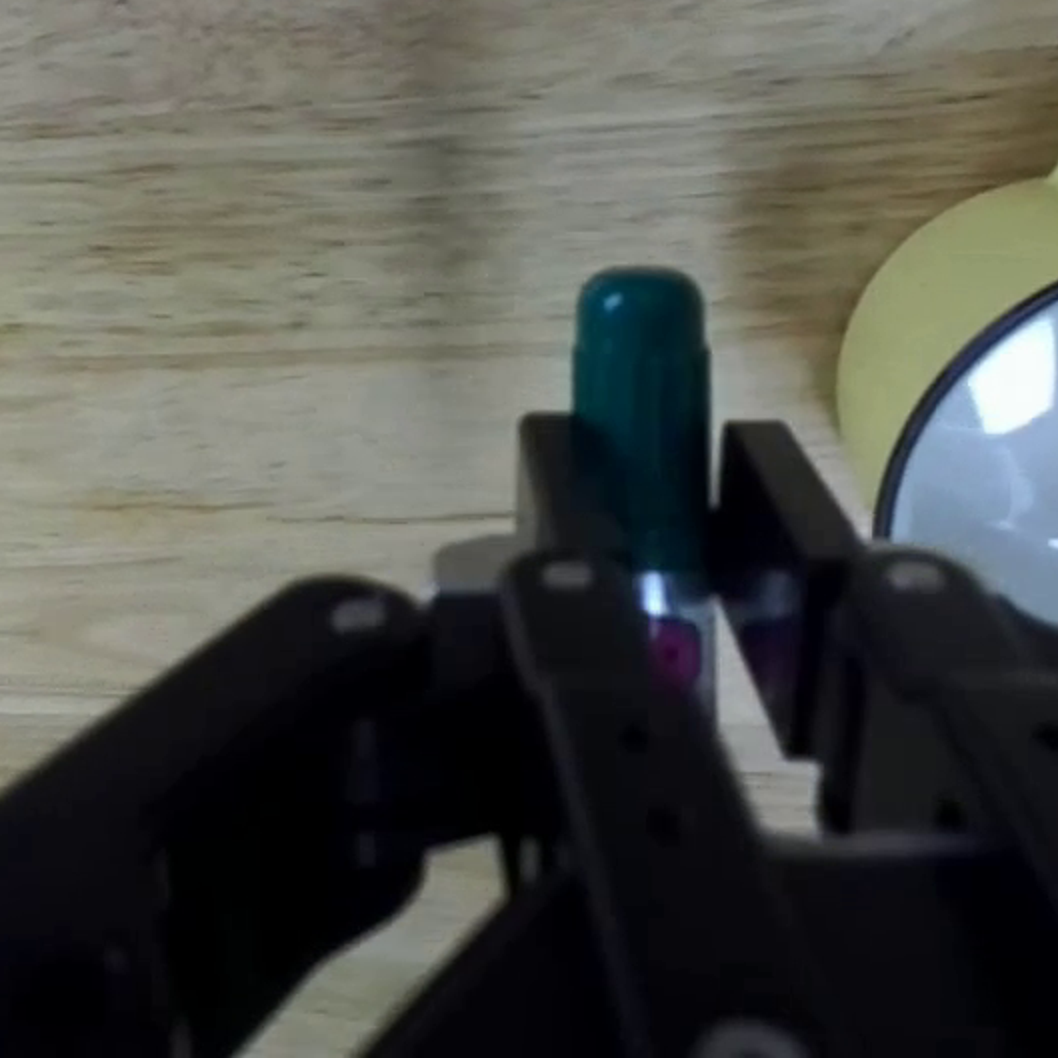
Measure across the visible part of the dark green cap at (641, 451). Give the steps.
Actual size ≈ 3.6 cm
Edge pixels: (641, 267), (641, 571)
Apparent size = 571 - 267 = 304 px
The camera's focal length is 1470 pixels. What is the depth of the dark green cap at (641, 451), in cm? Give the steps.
Distance from the camera = focal length × actual size / apparent size = 1470 × 3.6 / 304 = 17.4 cm
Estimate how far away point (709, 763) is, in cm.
9.6
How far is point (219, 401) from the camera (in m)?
0.338
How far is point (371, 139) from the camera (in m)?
0.315
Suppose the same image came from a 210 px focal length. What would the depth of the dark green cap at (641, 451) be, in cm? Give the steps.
Distance from the camera = focal length × actual size / apparent size = 210 × 3.6 / 304 = 2.5 cm
